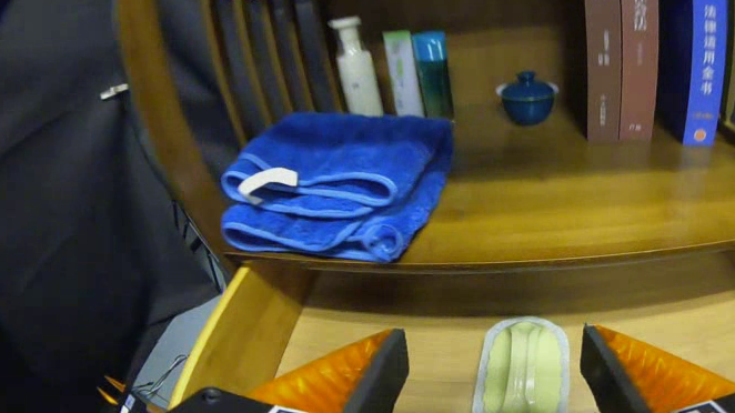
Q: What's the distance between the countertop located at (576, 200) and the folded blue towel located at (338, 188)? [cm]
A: 19.0 cm.
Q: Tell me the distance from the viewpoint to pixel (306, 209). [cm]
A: 27.2 cm.
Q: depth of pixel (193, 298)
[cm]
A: 127.4 cm.
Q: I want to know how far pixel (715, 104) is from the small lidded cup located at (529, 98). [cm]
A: 21.2 cm.
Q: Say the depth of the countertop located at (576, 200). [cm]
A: 25.5 cm.
